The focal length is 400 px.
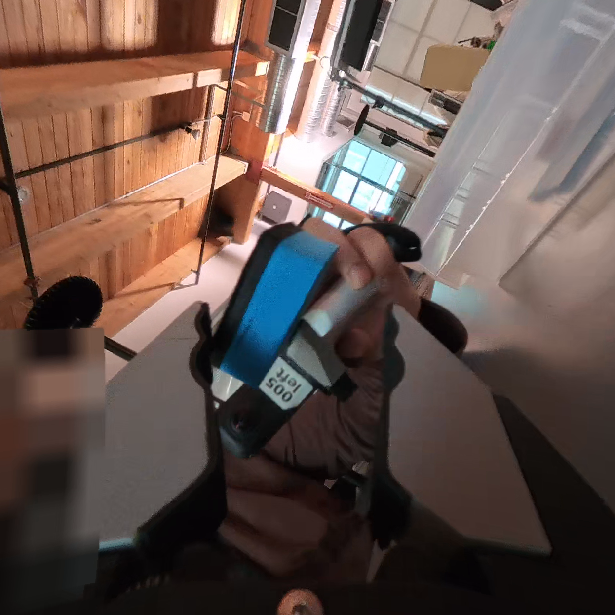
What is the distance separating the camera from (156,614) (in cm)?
4.6

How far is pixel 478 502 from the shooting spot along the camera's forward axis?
0.215 feet

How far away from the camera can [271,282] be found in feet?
0.406

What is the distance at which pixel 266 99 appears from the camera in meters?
4.700

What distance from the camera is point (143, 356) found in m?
0.102

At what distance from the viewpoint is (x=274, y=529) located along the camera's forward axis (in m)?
0.421

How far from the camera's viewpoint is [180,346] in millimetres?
107

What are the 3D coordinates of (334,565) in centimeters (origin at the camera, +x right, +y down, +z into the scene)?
(3.0, 28.6, 41.4)

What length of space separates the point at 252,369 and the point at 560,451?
141mm

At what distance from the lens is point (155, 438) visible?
3.01 inches

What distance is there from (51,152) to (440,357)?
3.812 meters

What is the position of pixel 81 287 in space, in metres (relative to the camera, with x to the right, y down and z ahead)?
(-0.954, -0.074, 1.666)

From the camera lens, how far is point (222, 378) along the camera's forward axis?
1.326m

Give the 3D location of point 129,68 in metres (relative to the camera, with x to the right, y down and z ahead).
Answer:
(-1.400, -1.840, 3.262)

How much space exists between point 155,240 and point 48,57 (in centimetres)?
238.4

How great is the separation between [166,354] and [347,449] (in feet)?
1.348
